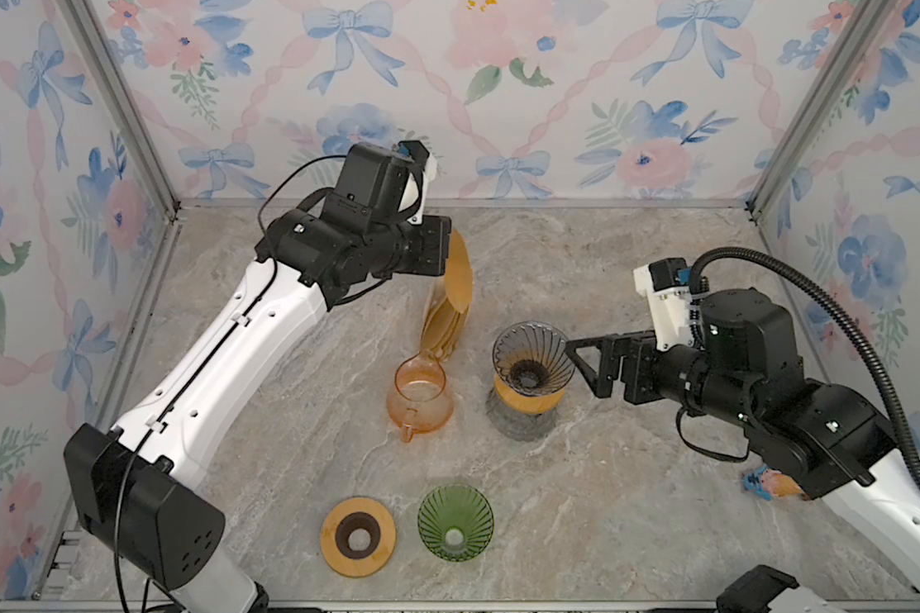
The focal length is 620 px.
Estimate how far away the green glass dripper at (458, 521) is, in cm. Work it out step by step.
Physical size: about 9.8 cm
Edges: (419, 521), (496, 521)
Apparent size = 496 - 419 = 77 px
Distance = focal length * physical size / apparent size = 620 * 9.8 / 77 = 78.9 cm
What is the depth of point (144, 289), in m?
1.168
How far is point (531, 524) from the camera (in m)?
0.854
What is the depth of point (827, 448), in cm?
47.4
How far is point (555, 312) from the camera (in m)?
1.088
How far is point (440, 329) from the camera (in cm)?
100.3
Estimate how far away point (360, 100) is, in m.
1.112
